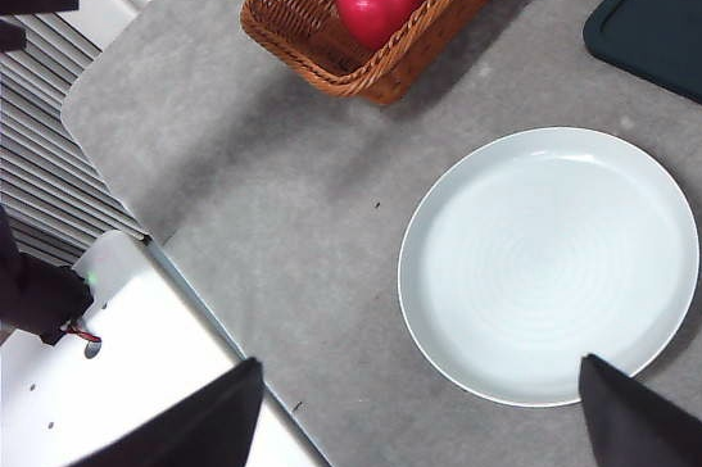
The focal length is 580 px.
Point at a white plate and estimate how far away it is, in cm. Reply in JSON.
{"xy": [548, 253], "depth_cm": 37.1}
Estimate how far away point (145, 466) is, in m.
0.080
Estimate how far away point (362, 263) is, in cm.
43.0
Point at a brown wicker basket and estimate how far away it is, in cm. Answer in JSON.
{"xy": [289, 16], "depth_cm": 54.3}
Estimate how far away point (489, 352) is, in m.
0.359
